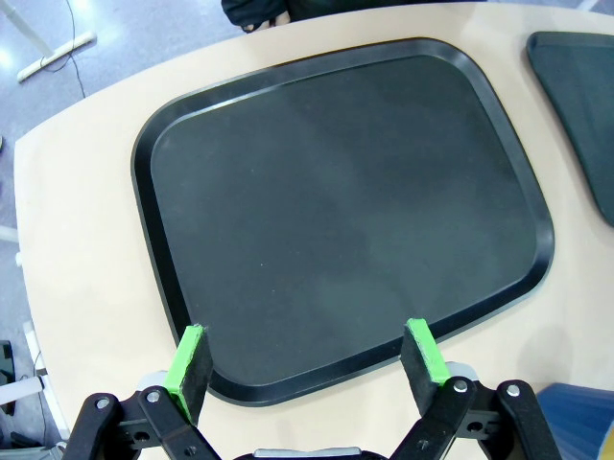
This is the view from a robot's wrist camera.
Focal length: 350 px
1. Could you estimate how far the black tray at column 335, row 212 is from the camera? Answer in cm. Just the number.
27.4
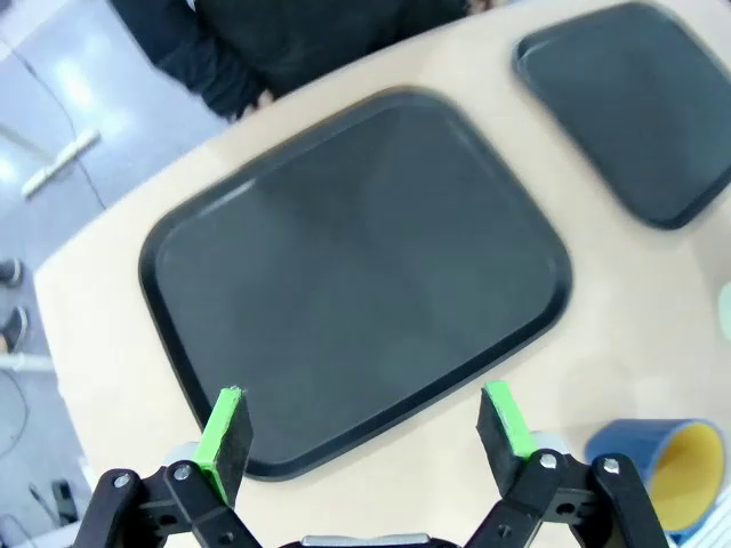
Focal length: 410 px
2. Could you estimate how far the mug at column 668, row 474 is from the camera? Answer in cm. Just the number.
23.3
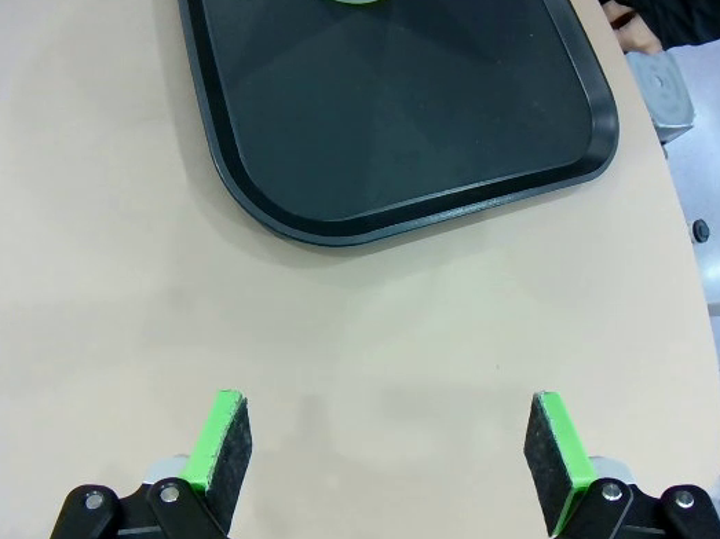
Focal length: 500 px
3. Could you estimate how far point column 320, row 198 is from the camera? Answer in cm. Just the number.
24.1
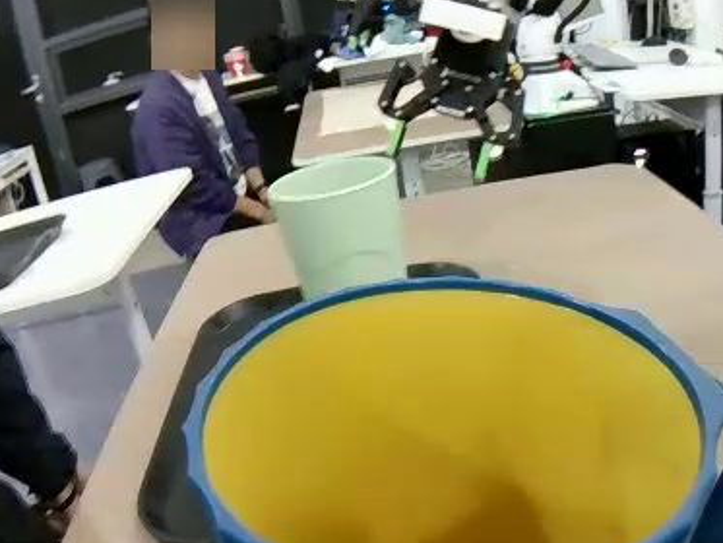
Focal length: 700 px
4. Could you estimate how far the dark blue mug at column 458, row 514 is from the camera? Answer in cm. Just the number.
14.1
